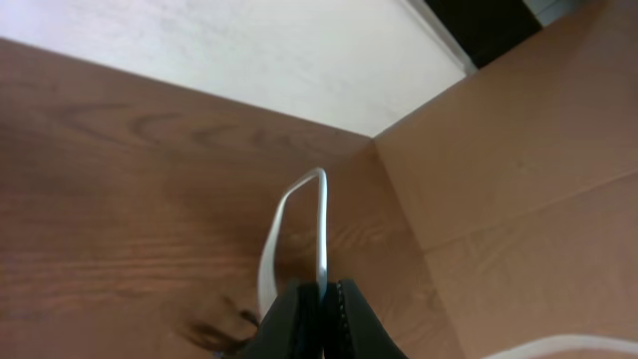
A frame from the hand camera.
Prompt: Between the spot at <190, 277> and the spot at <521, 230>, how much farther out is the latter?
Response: 39.5 centimeters

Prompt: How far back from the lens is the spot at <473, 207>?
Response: 91.5 centimeters

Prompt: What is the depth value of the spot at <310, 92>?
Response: 76.4 centimeters

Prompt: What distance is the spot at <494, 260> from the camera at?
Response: 87.5 centimeters

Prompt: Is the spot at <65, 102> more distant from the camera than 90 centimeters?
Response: no

